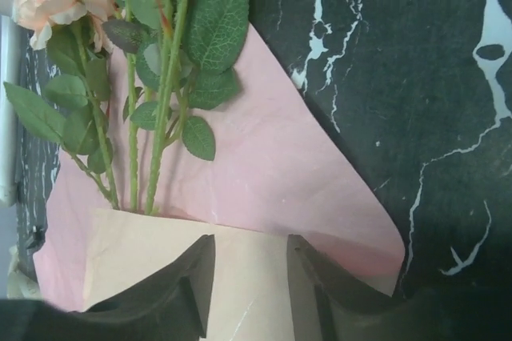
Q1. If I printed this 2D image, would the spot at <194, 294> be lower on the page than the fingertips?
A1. yes

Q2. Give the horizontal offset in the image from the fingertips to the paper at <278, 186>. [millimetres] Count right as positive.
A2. 14

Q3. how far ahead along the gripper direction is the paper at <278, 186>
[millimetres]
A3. 29

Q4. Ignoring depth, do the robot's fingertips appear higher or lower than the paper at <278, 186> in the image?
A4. lower

